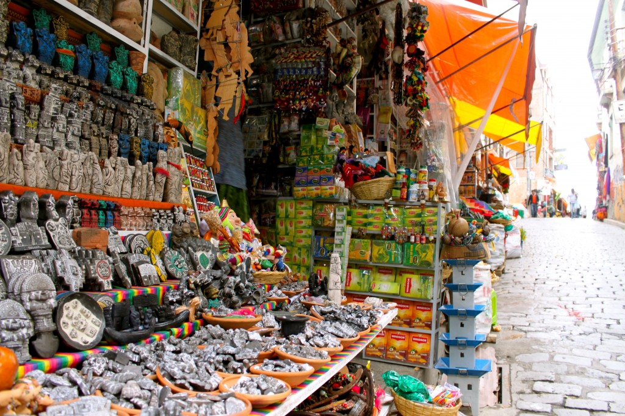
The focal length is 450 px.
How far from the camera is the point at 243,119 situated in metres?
5.50

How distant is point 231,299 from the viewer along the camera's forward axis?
274cm

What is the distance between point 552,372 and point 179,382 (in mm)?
4651

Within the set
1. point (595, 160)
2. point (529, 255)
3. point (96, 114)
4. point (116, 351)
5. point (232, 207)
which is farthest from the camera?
point (595, 160)

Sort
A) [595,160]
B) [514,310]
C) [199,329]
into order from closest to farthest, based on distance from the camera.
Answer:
1. [199,329]
2. [514,310]
3. [595,160]

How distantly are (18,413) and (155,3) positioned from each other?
3591mm

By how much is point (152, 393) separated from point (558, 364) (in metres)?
4.96

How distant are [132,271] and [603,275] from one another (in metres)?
9.27

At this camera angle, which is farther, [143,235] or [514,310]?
[514,310]

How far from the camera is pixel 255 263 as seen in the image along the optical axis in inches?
141

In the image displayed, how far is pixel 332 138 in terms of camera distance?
522 cm

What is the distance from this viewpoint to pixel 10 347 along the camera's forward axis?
1514mm

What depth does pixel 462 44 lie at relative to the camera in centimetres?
673

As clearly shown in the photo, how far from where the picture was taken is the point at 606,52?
21250 mm

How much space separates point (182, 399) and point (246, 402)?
0.69 ft

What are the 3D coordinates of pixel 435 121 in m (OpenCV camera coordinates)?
(1.95, -1.38, 7.12)

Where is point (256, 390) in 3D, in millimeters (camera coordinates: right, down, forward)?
(-198, 646, 1593)

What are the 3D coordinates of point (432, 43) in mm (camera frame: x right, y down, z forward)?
(1833, -2514, 6867)

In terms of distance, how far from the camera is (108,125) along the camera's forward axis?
2949 mm

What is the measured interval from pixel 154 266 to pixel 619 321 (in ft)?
21.0

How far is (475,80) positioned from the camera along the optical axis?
7473mm

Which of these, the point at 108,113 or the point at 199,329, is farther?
the point at 108,113

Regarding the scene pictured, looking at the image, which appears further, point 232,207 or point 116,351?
point 232,207
